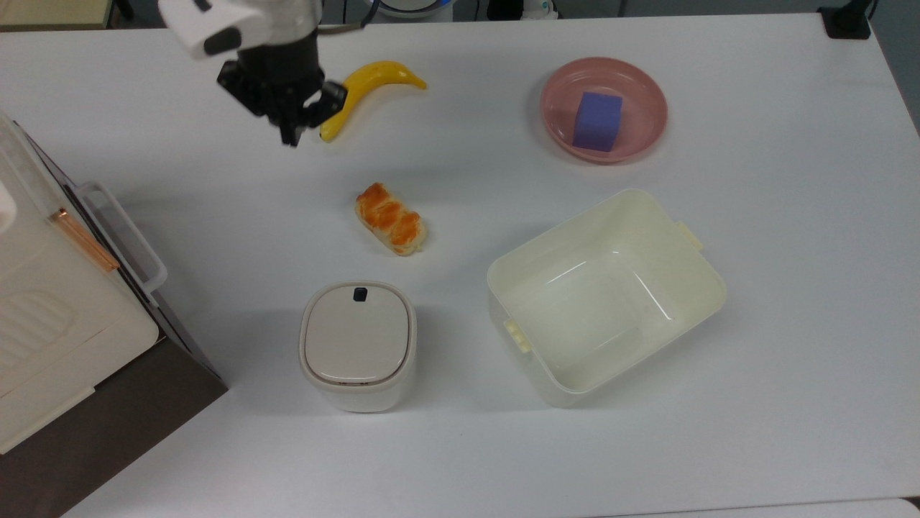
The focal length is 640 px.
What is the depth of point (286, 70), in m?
0.576
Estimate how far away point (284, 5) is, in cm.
50.6
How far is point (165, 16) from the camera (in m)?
0.508
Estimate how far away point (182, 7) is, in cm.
50.6
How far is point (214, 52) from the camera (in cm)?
51.6
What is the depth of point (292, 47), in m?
0.557
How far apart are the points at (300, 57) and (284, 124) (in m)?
0.129
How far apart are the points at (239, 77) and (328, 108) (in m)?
0.091
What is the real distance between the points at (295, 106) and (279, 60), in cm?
8.4
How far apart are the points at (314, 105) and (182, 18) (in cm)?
18.4
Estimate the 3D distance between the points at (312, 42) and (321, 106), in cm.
8.5
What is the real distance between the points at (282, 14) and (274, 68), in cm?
6.7
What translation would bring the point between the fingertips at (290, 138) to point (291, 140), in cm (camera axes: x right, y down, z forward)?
0.5, 0.5, -1.4
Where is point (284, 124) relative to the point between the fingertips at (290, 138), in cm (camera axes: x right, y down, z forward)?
0.2, -1.0, -3.1
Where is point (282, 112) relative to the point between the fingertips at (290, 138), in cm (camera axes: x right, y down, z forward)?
0.2, -1.9, -4.2
